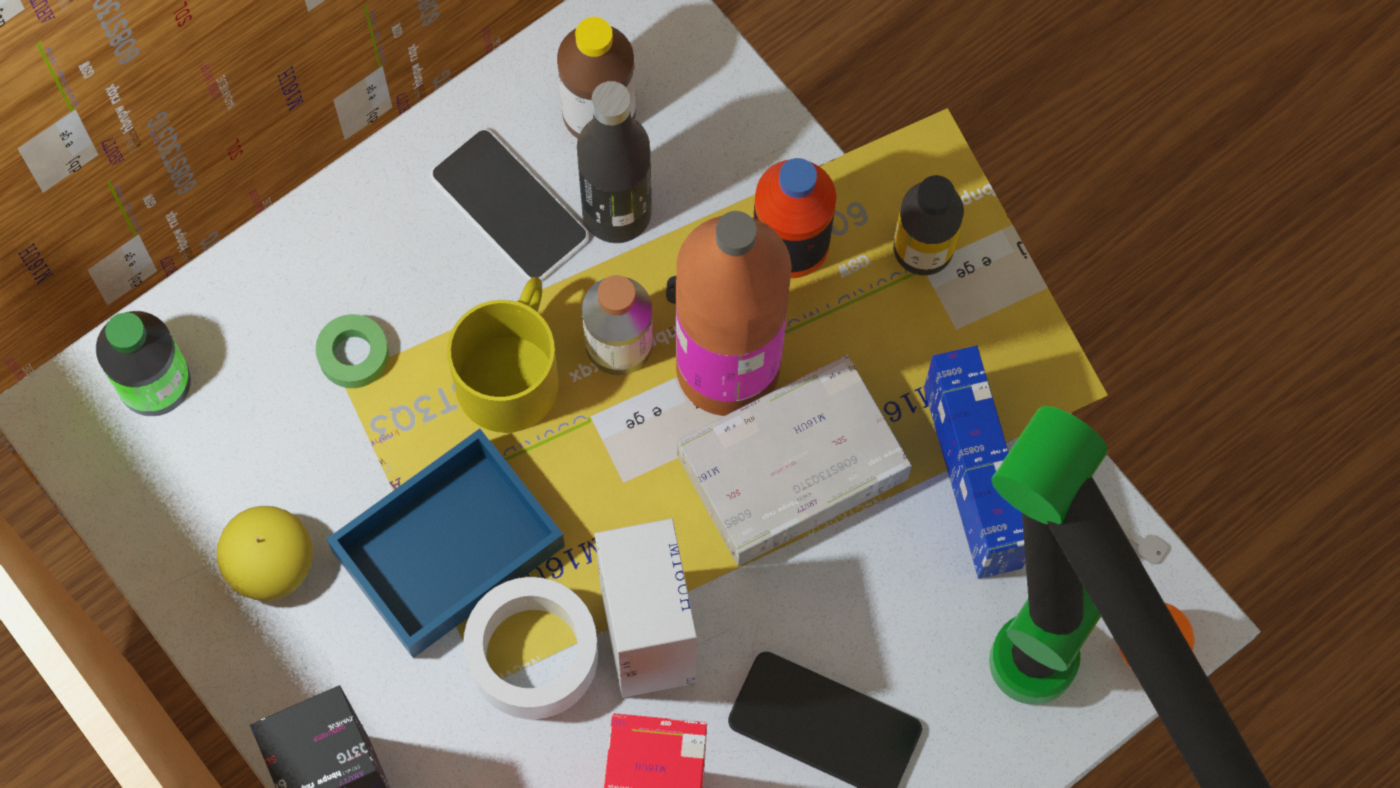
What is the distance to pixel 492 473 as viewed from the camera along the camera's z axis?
7.366 feet

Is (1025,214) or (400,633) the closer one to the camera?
(400,633)

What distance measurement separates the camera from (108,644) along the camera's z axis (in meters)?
2.837

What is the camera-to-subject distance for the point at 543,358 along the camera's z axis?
2.276 metres

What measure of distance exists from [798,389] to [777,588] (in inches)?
6.49

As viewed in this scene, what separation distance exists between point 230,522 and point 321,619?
0.365 feet

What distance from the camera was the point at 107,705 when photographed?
1835 mm

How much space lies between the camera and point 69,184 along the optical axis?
2399 mm

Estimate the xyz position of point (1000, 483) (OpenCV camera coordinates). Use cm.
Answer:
(19.8, 5.9, 177.4)

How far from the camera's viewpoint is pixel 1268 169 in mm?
3324

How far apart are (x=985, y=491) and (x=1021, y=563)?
0.084 meters

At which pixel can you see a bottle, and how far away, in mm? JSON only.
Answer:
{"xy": [591, 67], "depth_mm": 2227}

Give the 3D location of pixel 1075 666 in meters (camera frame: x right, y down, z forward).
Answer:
(0.302, 0.219, 2.167)

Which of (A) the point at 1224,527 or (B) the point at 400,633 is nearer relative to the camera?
(B) the point at 400,633

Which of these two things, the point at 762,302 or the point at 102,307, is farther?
the point at 102,307

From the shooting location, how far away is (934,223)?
7.269 ft

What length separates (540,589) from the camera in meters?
2.168

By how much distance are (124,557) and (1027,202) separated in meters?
1.441

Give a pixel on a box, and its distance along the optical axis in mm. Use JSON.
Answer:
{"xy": [974, 459], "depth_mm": 2168}
